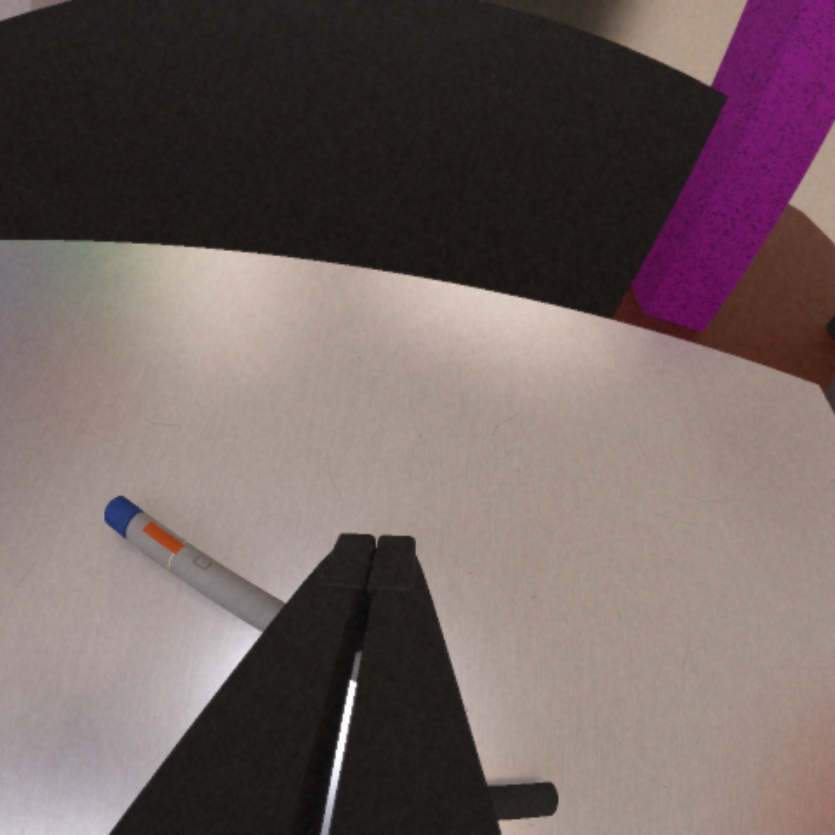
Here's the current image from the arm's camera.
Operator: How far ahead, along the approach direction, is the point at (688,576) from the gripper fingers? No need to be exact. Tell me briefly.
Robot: Close to 2 centimeters.
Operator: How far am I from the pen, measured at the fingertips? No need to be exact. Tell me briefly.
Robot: Distance is 5 centimeters.
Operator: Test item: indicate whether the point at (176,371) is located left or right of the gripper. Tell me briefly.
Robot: Left, judging by the image.
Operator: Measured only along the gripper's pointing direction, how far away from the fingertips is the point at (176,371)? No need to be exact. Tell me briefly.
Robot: Approximately 4 centimeters.
